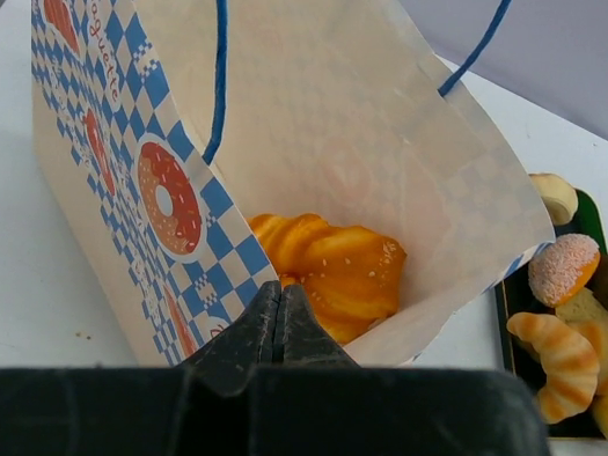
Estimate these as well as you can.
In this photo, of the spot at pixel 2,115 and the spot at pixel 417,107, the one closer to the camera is the spot at pixel 417,107.
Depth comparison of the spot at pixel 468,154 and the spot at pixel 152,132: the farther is the spot at pixel 468,154.
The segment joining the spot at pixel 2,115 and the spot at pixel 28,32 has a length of 10.1 cm.
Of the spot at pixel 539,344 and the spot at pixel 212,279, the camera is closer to the spot at pixel 212,279.
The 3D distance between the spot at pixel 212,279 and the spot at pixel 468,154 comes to 16.8 cm.
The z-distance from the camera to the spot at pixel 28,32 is 46.1 cm.
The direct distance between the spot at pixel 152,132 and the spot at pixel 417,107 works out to 16.6 cm.
